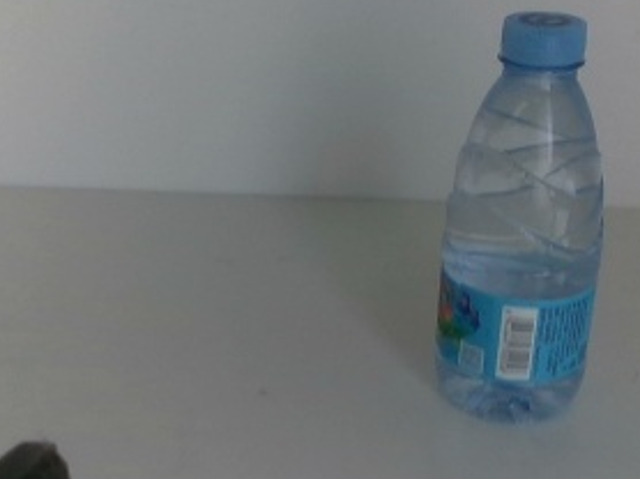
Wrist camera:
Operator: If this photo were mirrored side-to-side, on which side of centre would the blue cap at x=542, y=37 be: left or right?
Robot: Left.
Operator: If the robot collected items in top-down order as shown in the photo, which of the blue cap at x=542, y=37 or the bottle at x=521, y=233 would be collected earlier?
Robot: The blue cap.
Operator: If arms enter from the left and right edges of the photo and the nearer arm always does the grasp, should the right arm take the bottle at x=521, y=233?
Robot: Yes.
